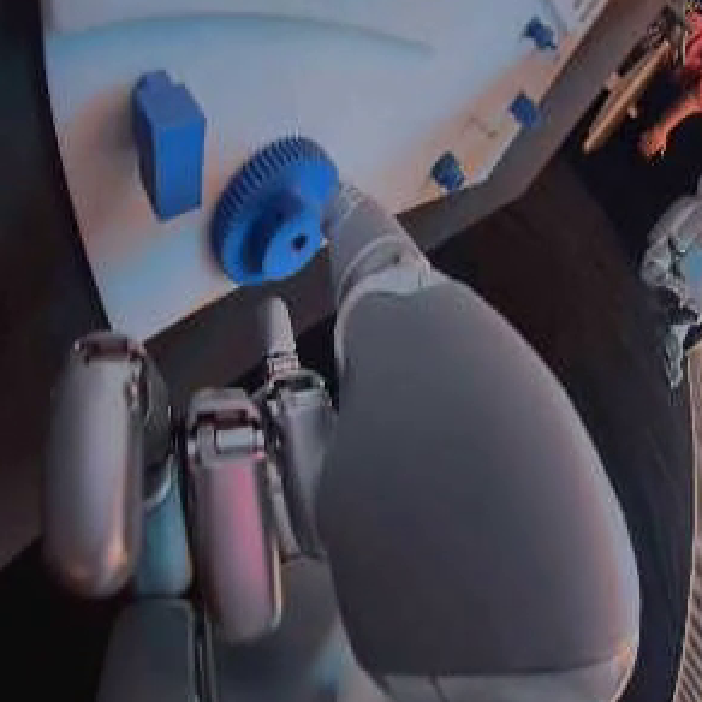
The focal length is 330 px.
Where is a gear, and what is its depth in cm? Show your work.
Location: (275, 207)
Edge pixels: (231, 280), (319, 148)
Size in the image = sqrt((319 - 231)^2 + (280 - 148)^2) = 159 px
Actual size ≈ 5.8 cm
Depth = focal length * actual size / size in the image = 330 * 5.8 / 159 = 12.0 cm
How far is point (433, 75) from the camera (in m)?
0.14
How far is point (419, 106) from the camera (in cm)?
16.1
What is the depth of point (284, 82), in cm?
9.4
